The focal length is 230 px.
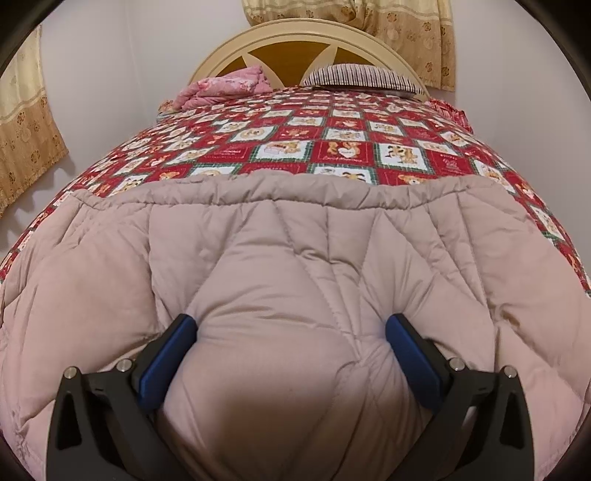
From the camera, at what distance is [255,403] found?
0.07 m

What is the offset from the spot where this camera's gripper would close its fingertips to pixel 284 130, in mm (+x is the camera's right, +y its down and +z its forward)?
(-12, -278, 279)

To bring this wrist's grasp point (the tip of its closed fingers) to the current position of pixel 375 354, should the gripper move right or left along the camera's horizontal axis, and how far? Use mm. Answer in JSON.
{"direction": "right", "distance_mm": 38}

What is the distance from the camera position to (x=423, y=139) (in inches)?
14.68

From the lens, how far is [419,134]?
1.302 ft

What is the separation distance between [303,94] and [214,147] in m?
0.75

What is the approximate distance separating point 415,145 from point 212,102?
3.697 feet

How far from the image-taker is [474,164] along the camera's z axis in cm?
28.4

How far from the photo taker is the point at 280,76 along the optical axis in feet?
3.94

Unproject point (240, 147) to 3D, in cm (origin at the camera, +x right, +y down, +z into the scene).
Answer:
(-8.5, -18.0, 35.5)

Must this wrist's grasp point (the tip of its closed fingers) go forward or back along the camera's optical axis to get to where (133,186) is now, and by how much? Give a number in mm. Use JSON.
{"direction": "forward", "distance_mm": 194}

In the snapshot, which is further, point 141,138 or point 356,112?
point 141,138

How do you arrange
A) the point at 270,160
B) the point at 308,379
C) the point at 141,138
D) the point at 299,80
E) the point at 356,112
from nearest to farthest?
the point at 308,379 < the point at 270,160 < the point at 356,112 < the point at 141,138 < the point at 299,80

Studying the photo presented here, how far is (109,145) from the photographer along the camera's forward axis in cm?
131.0

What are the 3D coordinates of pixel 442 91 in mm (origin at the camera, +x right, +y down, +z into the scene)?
(1045, -1101, 995)

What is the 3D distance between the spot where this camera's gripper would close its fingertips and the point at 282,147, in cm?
27.4

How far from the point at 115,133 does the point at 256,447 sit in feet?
7.36

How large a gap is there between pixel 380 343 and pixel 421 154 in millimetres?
331

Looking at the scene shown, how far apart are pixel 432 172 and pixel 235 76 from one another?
4.362 feet

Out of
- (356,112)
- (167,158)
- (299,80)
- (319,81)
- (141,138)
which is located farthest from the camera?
(299,80)

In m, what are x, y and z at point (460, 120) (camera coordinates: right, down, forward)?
(1.005, -0.773, 0.886)

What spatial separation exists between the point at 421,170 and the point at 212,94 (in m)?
1.20

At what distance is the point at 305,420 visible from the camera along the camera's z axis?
72 mm

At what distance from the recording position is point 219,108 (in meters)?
0.82

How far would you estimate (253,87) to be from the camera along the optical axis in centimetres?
98.8

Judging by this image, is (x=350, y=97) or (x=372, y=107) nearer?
(x=372, y=107)

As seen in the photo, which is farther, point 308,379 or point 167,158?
point 167,158
